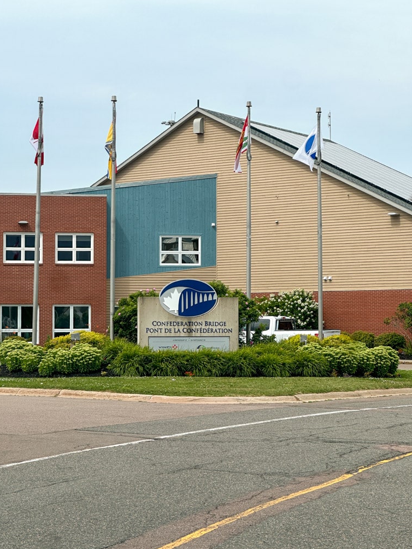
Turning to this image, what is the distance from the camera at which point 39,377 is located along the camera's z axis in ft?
64.3

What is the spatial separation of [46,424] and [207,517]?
6302 millimetres

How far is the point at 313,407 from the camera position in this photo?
1463cm

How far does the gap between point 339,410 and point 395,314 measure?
19742mm

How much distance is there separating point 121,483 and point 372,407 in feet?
25.8

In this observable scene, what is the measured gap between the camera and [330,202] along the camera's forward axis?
34.9 m

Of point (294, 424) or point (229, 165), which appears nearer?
point (294, 424)

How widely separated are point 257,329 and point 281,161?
44.6 ft

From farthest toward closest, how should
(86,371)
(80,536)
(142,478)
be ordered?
(86,371) > (142,478) > (80,536)

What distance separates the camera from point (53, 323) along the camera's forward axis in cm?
3286

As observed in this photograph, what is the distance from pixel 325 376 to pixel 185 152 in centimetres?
2106

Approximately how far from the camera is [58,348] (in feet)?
68.4

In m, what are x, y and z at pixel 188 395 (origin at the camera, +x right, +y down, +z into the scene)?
(-0.38, 2.59, 15.87)

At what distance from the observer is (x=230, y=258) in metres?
36.5

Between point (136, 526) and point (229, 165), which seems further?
point (229, 165)

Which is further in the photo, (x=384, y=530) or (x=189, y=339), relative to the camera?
(x=189, y=339)

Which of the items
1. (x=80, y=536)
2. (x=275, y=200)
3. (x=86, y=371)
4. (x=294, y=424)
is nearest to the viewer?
(x=80, y=536)

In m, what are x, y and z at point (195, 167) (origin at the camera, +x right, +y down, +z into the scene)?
(-0.52, -5.56, 38.47)

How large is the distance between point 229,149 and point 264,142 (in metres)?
1.93

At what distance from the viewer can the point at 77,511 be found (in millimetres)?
6710

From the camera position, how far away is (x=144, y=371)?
19.9 metres

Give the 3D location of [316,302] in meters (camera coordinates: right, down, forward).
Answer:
(5.12, 1.32, 34.32)

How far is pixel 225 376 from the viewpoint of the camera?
2003 cm
